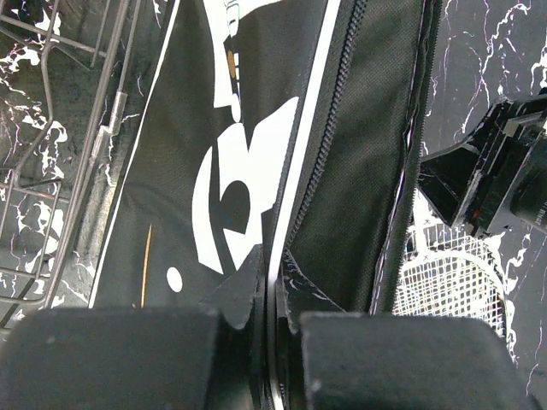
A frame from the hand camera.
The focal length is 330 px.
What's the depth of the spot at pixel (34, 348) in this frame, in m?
0.031 m.
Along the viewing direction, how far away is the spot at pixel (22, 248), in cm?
26.2 cm.
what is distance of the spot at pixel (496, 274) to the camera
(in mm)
383 mm.
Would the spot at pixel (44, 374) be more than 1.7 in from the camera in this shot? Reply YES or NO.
NO.
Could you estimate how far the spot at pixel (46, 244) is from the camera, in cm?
26.6 cm.
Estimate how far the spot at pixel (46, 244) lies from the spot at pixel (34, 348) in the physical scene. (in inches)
11.2 in.
